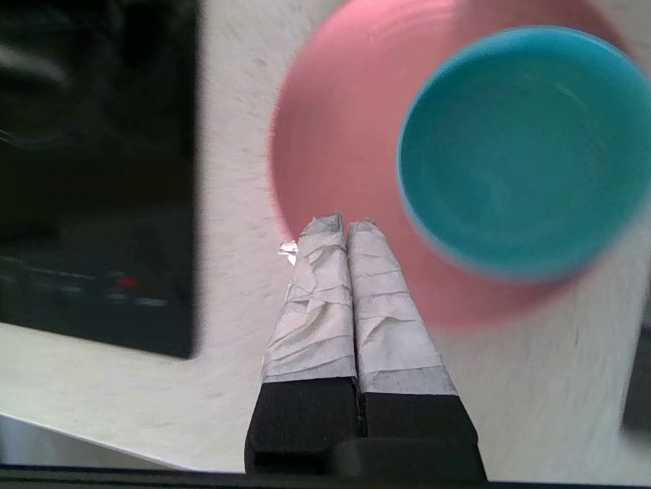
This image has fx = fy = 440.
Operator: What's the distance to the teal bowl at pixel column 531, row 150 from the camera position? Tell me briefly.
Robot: Approximately 239 mm.
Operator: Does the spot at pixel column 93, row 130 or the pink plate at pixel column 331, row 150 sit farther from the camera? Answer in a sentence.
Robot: The spot at pixel column 93, row 130 is further.
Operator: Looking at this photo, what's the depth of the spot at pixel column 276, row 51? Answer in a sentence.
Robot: I'd say 281 mm.
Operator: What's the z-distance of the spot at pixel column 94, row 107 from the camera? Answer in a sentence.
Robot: The camera is 318 mm from the spot at pixel column 94, row 107.
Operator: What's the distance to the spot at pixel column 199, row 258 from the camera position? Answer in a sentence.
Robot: I'd say 322 mm.
